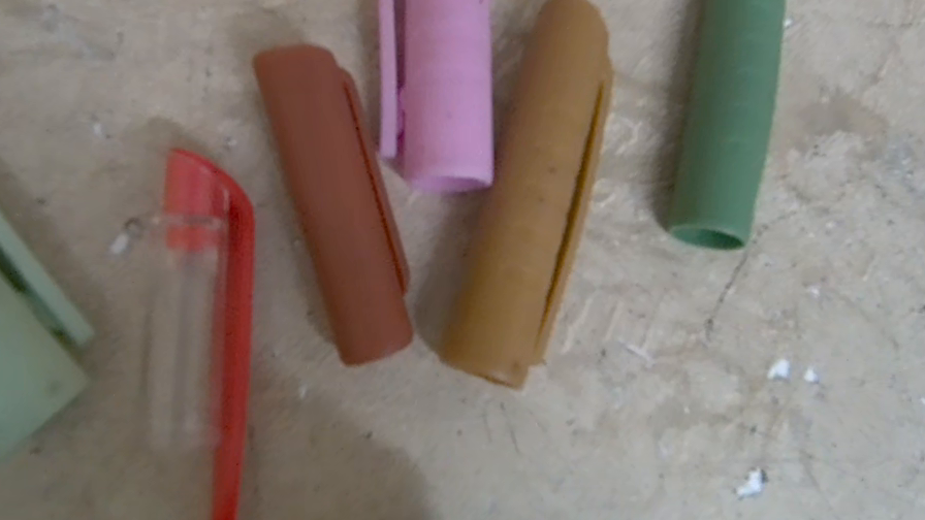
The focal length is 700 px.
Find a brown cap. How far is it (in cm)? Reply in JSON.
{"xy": [307, 85], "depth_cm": 9.3}
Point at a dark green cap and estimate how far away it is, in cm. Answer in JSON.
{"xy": [733, 94], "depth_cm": 11.7}
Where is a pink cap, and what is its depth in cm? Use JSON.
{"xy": [437, 124], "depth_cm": 9.9}
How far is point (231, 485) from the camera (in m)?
0.090
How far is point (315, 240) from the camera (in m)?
0.094
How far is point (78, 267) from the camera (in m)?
0.091
